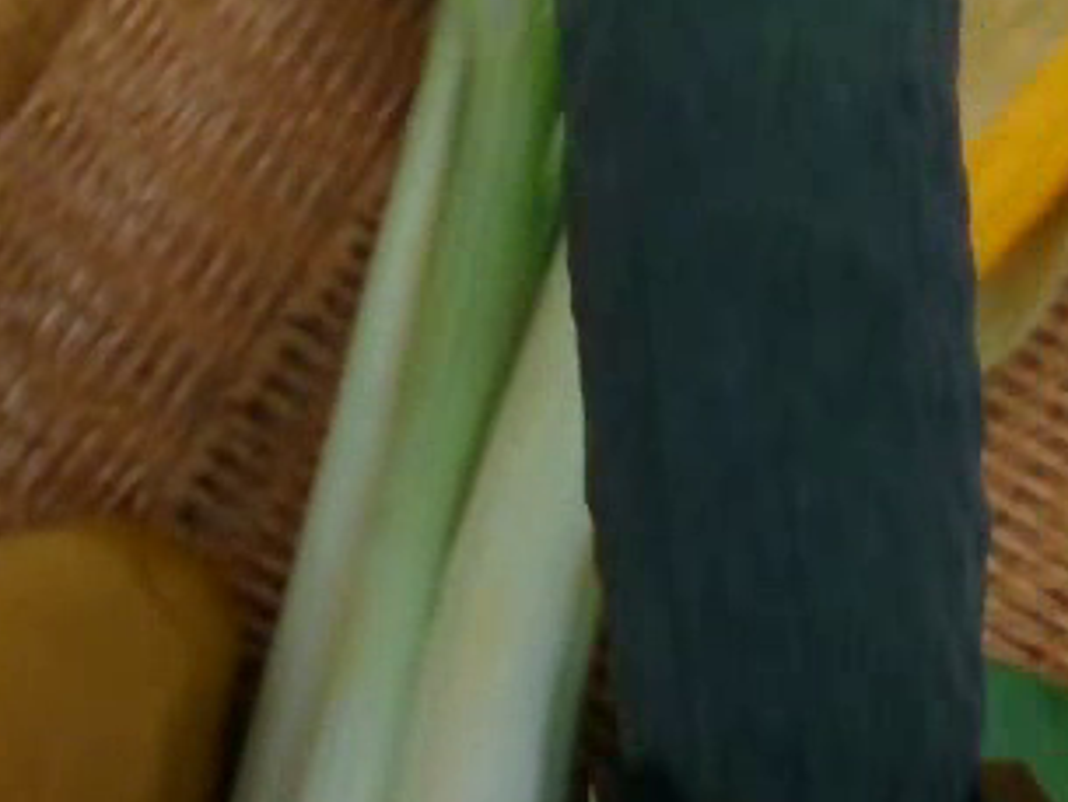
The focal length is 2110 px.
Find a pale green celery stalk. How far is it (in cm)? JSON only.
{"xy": [446, 649], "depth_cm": 32.6}
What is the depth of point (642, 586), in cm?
18.1
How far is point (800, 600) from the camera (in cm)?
17.4
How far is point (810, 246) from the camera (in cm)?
16.9
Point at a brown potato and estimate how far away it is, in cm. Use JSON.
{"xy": [47, 796], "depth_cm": 32.3}
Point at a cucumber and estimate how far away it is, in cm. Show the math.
Position in the image: (775, 436)
Edges: (593, 509), (981, 486)
Apparent size = √((981 - 593)² + (509 - 486)²) = 389 px
Physical size ≈ 3.3 cm
Distance = focal length × physical size / apparent size = 2110 × 3.3 / 389 = 17.9 cm
